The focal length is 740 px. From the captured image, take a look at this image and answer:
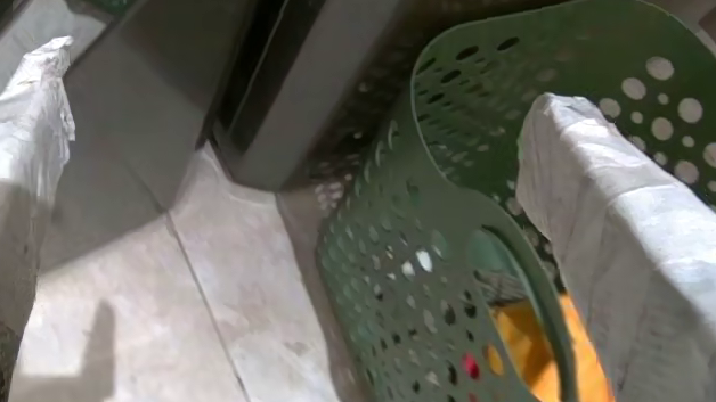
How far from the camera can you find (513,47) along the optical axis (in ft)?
1.86

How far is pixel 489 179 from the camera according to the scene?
74.6 centimetres

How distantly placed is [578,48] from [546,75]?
1.40 inches

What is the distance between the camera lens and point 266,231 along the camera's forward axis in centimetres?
72.4

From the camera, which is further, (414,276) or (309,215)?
(309,215)

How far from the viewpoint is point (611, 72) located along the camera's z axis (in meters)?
0.62

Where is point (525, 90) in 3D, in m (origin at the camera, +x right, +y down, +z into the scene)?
(0.136, -0.094, 0.644)

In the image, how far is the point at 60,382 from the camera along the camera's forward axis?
1.978 ft

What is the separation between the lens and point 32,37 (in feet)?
0.90

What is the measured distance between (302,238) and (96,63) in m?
0.41

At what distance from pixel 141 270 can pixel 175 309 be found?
47 millimetres

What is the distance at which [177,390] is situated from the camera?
0.64 meters

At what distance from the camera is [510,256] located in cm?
41.0

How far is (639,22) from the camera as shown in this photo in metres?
0.58

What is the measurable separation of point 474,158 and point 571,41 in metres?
0.16

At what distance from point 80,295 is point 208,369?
0.431 ft

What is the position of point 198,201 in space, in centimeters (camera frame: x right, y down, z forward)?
(-15.7, -0.1, 71.1)

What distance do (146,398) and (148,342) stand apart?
0.05 metres

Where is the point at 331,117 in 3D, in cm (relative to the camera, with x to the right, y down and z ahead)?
(-2.3, -6.7, 58.7)
